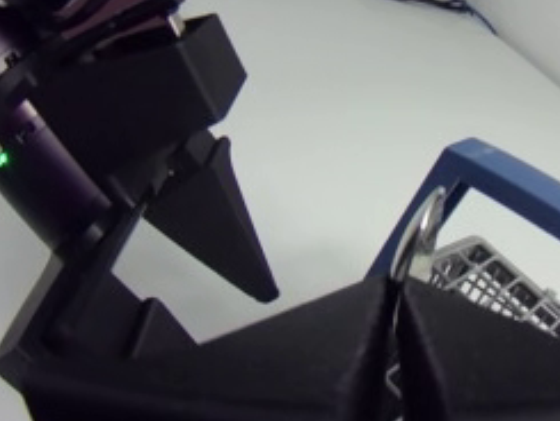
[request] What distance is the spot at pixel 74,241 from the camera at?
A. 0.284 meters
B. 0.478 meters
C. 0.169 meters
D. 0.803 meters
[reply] C
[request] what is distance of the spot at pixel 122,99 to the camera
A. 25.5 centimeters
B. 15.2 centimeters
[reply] B
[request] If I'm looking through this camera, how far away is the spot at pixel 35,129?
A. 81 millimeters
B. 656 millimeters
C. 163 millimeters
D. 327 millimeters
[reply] C
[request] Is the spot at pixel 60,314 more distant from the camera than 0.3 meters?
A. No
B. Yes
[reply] A
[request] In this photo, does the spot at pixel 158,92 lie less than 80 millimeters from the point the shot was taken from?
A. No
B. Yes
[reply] A
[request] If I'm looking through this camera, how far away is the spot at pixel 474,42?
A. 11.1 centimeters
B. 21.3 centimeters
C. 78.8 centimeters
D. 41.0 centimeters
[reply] C
